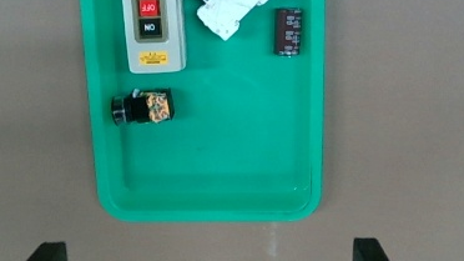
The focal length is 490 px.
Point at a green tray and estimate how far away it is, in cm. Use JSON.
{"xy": [237, 155], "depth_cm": 58.3}
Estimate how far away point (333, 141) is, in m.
0.577
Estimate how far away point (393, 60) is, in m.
0.554
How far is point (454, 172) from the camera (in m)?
0.583
